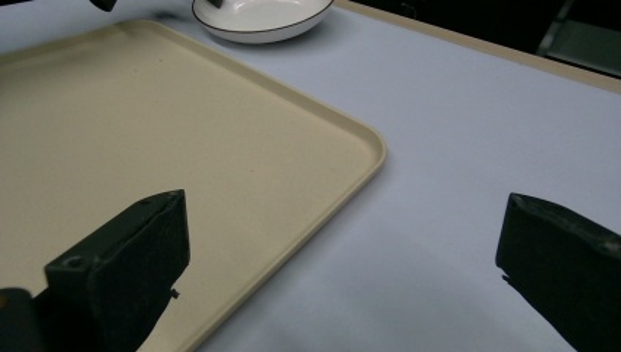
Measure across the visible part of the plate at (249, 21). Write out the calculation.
Physical size: about 14.9 cm
Edges: (199, 22), (320, 22)
Apparent size = 320 - 199 = 121 px
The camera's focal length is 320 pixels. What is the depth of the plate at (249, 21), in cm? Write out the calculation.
Distance = focal length * physical size / apparent size = 320 * 14.9 / 121 = 39.4 cm
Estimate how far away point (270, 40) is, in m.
0.38
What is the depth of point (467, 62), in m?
0.37
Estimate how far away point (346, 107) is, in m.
0.30
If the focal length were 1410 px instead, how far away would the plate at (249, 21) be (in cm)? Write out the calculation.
Distance = focal length * physical size / apparent size = 1410 * 14.9 / 121 = 173.6 cm
